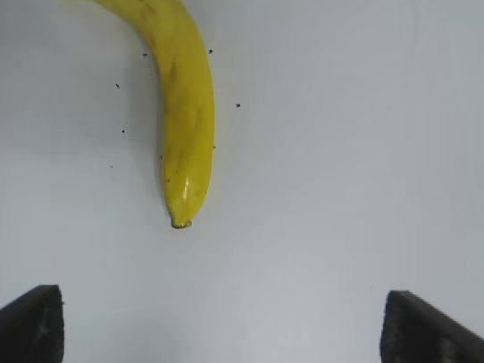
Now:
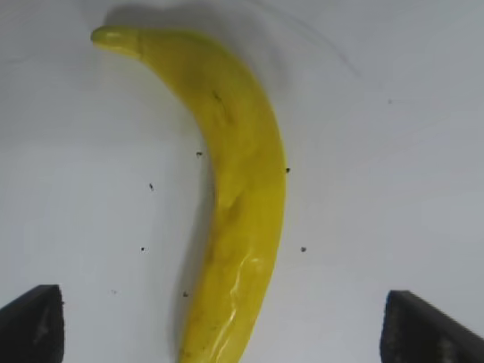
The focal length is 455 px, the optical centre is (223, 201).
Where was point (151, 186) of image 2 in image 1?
[117, 85]
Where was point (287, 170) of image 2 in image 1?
[210, 51]
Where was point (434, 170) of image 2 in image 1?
[315, 22]
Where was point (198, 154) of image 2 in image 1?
[144, 55]
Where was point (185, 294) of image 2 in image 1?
[161, 156]
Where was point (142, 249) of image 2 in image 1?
[122, 131]
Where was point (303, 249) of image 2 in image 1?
[238, 104]
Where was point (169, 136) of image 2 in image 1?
[120, 46]
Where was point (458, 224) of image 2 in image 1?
[345, 56]
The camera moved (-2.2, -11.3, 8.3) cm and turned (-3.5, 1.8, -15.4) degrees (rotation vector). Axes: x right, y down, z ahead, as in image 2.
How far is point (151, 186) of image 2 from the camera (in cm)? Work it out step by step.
Match in image 1: (117, 85)
Lens distortion: small
Corrected for the turn = (117, 85) rotated by (3.5, -1.8, 15.4) degrees = (139, 28)
Parallax in y = 28 - 186 = -158 px
Pixels from centre = 28 - 201 = -173 px
Depth = (focal length * move down - pixels from centre * move ahead) / parallax = (455 * (-11.3) - (-173) * 8.3) / (-158) = (-5141.5 - (-1435.9)) / (-158) = -3705.6 / (-158) = 23.5 cm
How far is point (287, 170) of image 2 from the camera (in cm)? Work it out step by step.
Match in image 1: (210, 51)
Lens distortion: small
Corrected for the turn = (210, 51) rotated by (3.5, -1.8, 15.4) degrees = (240, 20)
Parallax in y = 20 - 170 = -150 px
Pixels from centre = 20 - 201 = -181 px
Depth = (focal length * move down - pixels from centre * move ahead) / parallax = (455 * (-11.3) - (-181) * 8.3) / (-150) = (-5141.5 - (-1502.3)) / (-150) = -3639.2 / (-150) = 24.3 cm
